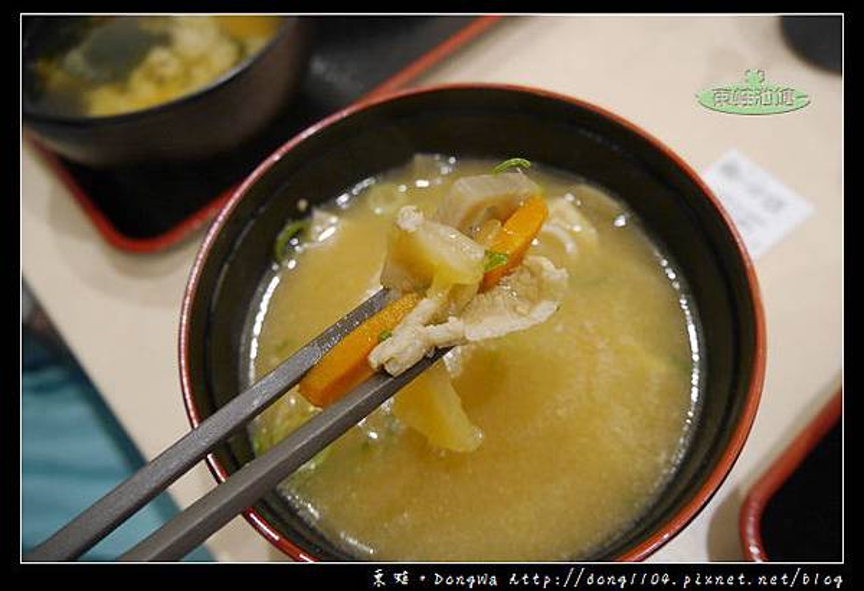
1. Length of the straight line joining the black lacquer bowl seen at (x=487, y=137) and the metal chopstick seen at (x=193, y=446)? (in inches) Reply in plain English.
Around 4.2 inches.
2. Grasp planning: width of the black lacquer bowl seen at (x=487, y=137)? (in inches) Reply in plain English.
I'd put it at 4.7 inches.
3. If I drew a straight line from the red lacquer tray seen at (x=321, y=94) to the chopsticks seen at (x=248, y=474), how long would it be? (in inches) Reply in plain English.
The distance is about 6.1 inches.
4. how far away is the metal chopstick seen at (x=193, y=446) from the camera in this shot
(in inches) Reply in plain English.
7.5 inches or so.
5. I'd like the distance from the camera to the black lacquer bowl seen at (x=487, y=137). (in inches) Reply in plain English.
Roughly 10.2 inches.
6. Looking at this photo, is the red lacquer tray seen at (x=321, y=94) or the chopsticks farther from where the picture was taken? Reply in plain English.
The red lacquer tray lies farther out.
